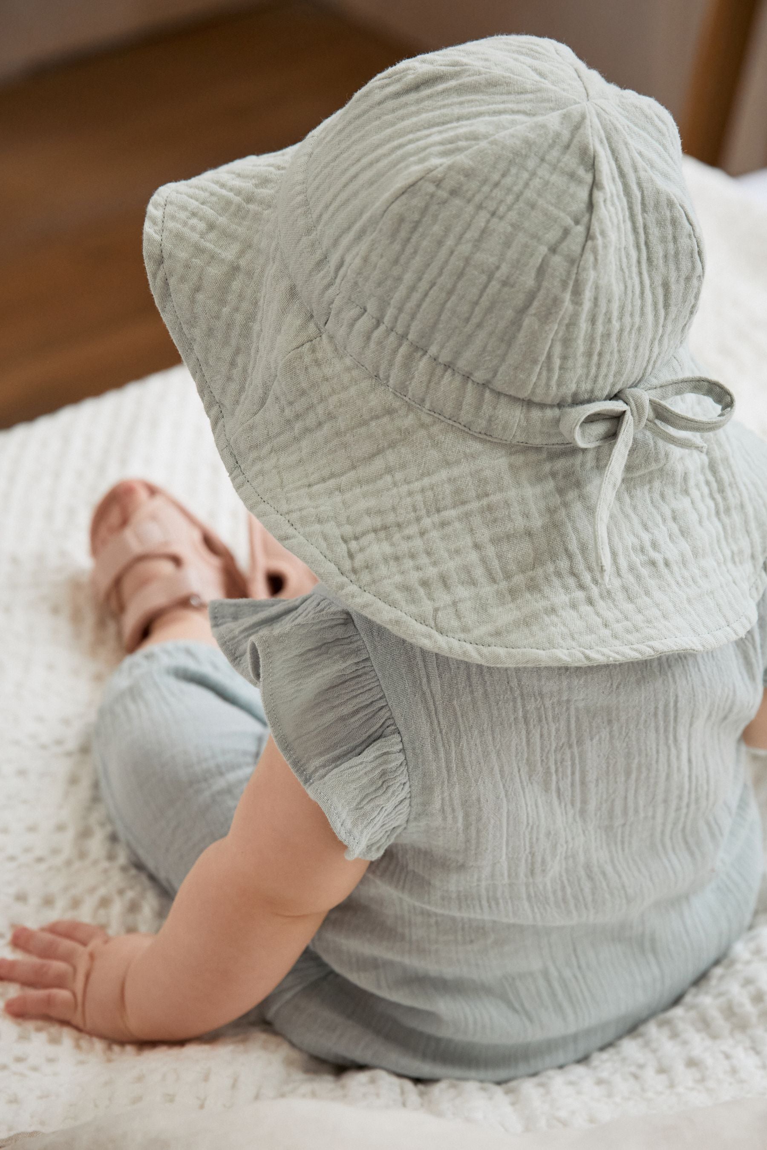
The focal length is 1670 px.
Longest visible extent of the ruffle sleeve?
10 cm
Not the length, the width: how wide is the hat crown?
14 cm
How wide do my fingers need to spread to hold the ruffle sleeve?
4 cm
